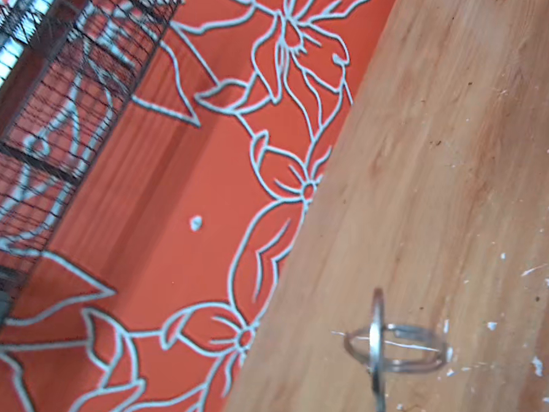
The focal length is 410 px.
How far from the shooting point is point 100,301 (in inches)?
23.41

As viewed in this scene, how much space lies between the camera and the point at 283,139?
671 millimetres

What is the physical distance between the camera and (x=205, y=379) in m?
0.629

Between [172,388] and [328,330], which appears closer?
[328,330]

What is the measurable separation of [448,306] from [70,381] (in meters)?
0.487

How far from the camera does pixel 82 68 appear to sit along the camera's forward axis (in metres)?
0.574

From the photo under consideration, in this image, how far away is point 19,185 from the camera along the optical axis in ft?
1.827

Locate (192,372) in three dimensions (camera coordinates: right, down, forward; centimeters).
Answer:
(-10.7, 22.2, 62.5)

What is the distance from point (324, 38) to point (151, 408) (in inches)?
22.70

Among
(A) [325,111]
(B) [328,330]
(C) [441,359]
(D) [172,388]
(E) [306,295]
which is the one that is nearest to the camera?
(C) [441,359]

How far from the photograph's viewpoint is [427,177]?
0.407 m

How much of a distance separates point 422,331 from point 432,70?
1.067ft

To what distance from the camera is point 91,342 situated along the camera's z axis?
59.0 cm

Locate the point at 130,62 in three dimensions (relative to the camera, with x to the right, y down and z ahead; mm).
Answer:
(-170, -168, 594)

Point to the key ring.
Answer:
[394, 349]

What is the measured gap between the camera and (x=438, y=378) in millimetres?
287

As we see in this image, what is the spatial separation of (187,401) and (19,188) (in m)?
0.326

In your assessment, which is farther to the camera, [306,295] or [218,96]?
[218,96]
